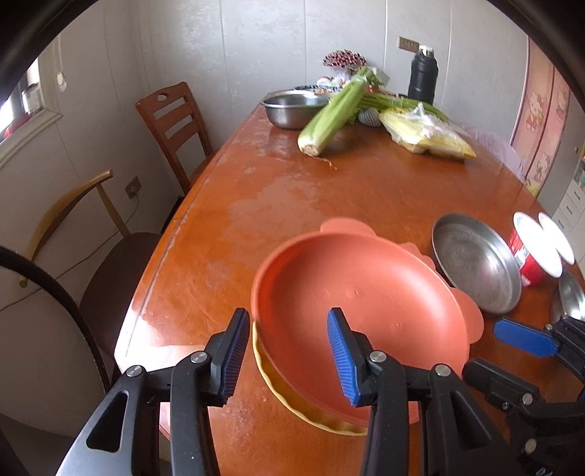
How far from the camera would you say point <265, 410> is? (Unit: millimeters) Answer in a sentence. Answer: From the lens, point <265, 410> is about 128 mm away.
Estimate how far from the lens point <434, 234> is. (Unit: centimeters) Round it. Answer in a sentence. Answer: The distance from the camera to point <434, 234> is 21 cm.
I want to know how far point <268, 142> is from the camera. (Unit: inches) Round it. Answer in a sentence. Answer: The distance from the camera to point <268, 142> is 16 in.
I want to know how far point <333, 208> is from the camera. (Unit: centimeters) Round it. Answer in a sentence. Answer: The estimated depth of point <333, 208> from the camera is 26 cm.
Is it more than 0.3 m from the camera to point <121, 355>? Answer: No
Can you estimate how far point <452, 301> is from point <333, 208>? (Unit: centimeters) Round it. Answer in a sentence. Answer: The segment joining point <333, 208> and point <452, 301> has a length of 17 cm.
